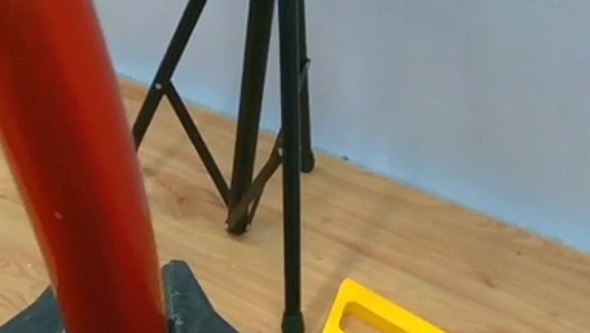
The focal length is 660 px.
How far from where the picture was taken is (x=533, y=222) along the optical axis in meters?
0.705

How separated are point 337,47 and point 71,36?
0.656m

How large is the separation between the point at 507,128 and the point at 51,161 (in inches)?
25.51

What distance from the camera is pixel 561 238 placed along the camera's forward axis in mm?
702

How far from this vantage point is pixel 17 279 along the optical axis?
0.539 meters

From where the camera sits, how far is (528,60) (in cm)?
63.3

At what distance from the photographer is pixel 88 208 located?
65mm

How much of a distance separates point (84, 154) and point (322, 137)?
2.310 ft

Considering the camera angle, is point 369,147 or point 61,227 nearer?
point 61,227

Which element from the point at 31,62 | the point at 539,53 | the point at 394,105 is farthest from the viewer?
the point at 394,105

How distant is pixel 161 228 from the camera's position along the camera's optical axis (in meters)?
0.616

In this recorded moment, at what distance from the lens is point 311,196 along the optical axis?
688 mm

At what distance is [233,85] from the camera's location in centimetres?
78.2

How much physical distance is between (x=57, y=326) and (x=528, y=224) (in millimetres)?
668

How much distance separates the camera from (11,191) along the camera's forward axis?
627 millimetres

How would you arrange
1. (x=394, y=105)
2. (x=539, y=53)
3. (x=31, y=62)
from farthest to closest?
(x=394, y=105)
(x=539, y=53)
(x=31, y=62)

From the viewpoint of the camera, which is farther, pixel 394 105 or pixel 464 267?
pixel 394 105

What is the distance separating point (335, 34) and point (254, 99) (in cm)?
19.6

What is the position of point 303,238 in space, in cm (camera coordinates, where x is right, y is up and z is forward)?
(0.5, -6.8, 63.5)

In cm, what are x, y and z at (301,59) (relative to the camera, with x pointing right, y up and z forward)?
(0.3, 7.8, 49.4)

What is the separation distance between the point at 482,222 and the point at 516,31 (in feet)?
0.604

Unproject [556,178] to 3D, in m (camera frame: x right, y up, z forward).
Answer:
(0.237, -0.012, 0.675)
